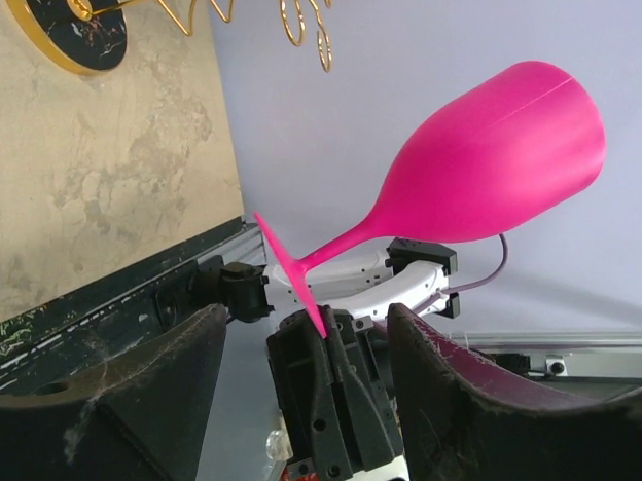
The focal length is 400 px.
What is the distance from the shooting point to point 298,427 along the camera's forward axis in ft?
0.87

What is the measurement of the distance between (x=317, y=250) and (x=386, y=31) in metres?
0.70

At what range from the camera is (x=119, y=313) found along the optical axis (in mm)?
536

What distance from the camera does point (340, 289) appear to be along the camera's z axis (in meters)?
0.61

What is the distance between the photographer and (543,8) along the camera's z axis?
26.87 inches

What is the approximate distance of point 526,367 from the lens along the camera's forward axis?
2.678ft

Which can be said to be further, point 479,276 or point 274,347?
point 479,276

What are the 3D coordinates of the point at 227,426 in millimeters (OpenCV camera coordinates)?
(-179, 358, 768)

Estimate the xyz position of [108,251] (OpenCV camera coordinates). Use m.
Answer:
(-0.280, 0.014, 0.529)

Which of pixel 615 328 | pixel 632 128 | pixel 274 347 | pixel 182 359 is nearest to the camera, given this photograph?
pixel 182 359

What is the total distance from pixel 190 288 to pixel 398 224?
1.757ft

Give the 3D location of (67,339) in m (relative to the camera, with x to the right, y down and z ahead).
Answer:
(-0.291, 0.114, 0.460)

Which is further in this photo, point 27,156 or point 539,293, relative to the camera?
point 539,293

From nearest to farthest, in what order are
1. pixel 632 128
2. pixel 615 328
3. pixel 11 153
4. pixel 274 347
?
pixel 274 347 < pixel 11 153 < pixel 632 128 < pixel 615 328

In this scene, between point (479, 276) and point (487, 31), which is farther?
point (479, 276)

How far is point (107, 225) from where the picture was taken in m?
0.53

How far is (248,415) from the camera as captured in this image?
0.84m

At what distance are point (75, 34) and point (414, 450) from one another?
57.1cm

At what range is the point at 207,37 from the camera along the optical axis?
0.80 meters

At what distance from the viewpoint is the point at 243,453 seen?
817mm

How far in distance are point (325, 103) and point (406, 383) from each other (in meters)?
0.79

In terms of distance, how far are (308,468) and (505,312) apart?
713mm

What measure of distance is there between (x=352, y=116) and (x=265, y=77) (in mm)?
204
